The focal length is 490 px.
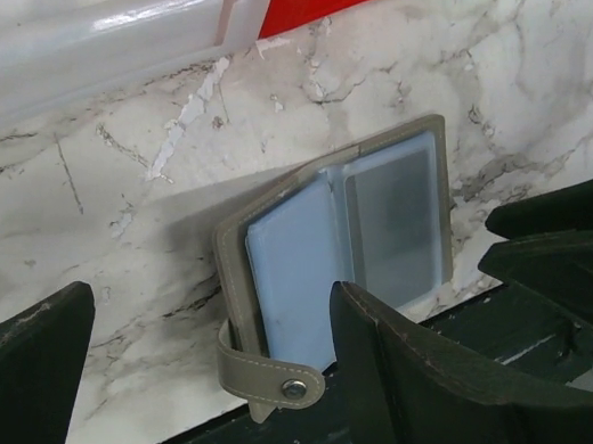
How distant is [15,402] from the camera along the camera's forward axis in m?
0.086

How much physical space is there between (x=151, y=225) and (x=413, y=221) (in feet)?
0.471

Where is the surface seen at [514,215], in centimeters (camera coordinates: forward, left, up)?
(25.4, -10.5, 0.3)

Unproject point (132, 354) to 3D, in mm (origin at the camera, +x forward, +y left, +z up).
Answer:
(212, 73, -59)

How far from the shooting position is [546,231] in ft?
0.821

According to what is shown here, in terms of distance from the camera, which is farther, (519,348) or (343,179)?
(519,348)

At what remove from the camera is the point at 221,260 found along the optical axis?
190 millimetres

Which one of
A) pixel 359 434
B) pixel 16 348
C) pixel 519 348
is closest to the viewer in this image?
pixel 16 348

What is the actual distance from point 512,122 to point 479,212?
58mm

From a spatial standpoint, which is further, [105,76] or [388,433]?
[105,76]

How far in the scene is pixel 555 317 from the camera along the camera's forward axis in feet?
1.379

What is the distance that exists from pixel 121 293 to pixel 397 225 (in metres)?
0.146

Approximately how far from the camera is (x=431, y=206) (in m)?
0.281

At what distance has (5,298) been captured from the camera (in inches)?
6.86

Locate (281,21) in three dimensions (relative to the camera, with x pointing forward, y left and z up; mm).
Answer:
(171, 6, 69)

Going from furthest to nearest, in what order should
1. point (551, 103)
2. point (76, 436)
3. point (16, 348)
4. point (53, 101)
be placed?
point (551, 103) → point (76, 436) → point (53, 101) → point (16, 348)

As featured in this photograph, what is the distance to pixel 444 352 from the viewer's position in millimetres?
94

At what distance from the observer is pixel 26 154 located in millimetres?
167

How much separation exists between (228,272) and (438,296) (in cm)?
17.9

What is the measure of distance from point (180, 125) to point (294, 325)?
10.1 centimetres

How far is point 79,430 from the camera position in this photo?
20.6 centimetres

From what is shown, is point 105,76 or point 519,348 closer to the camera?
point 105,76
